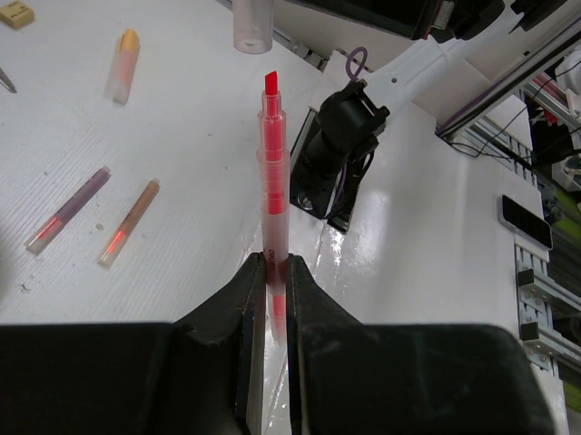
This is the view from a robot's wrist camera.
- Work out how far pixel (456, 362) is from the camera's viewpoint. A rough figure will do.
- 3 centimeters
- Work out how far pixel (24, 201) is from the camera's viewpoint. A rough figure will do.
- 36 centimeters
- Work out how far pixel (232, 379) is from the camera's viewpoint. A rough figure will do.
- 6 centimeters
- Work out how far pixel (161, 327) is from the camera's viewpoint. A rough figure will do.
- 4 centimeters
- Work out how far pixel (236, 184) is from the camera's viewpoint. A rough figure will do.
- 49 centimeters
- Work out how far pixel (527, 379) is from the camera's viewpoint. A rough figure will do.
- 3 centimeters
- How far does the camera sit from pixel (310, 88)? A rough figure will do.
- 64 centimeters
